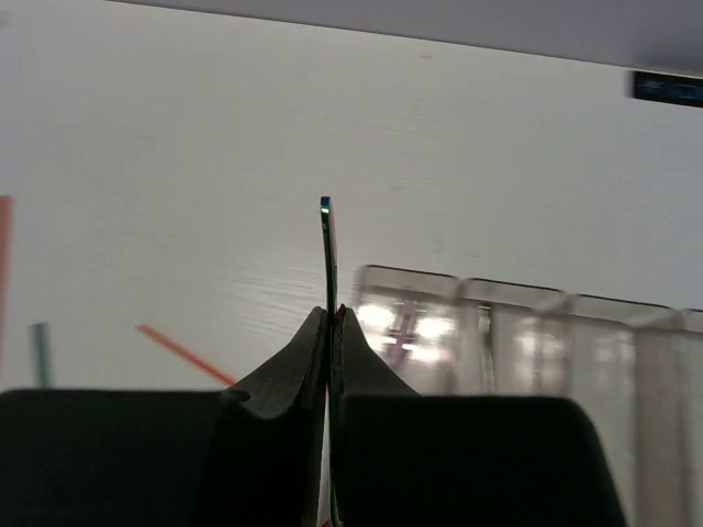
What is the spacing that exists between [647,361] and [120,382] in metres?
0.452

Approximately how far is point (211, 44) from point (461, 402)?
53.8 centimetres

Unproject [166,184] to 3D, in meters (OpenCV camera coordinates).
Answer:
(-0.186, -0.085, 0.429)

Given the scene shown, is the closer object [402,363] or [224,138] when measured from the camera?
[402,363]

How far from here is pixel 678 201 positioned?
0.394 m

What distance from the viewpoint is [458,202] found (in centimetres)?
40.6

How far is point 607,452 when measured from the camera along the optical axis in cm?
33.9

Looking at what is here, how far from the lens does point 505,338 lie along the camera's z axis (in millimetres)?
368

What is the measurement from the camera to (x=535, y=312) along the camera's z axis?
0.374 metres

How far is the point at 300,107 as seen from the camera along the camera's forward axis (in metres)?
0.445

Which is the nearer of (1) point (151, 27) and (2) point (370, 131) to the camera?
(2) point (370, 131)

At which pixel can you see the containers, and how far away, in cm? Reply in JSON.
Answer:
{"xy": [527, 329], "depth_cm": 36.9}

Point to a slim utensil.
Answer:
[327,242]

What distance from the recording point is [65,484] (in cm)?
3.0

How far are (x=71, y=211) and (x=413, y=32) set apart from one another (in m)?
0.403

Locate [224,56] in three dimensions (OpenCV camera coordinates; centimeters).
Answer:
(-14.0, -23.4, 46.8)

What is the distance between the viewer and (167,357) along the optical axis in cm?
38.1

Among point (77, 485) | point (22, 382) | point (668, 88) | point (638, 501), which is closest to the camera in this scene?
point (77, 485)

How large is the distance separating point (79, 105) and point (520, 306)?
497 mm
